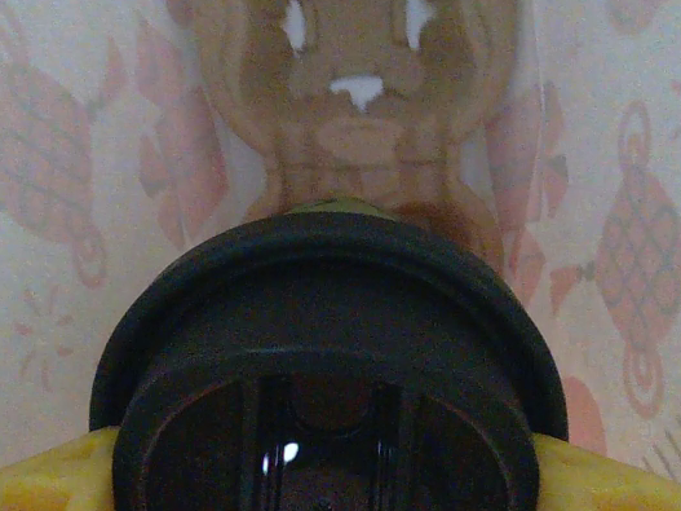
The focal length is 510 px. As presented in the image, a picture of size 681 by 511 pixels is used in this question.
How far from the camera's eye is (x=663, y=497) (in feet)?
0.228

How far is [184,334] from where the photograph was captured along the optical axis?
7.9 cm

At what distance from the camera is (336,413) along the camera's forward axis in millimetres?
83

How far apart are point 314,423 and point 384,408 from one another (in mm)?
12

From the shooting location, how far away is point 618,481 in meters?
0.072

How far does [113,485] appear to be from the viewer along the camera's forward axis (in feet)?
0.247

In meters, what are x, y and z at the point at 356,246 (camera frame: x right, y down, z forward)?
(0.002, -0.001, 0.083)

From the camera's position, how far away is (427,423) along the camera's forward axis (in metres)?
0.077

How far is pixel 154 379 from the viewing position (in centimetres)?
7.1

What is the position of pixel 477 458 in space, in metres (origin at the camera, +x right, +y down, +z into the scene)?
(0.020, 0.030, 0.074)

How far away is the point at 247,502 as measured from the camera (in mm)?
78

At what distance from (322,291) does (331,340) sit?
1.3cm

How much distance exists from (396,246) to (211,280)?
0.031 metres

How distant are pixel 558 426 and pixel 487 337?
0.075 feet

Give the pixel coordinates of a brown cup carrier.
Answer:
(354, 120)
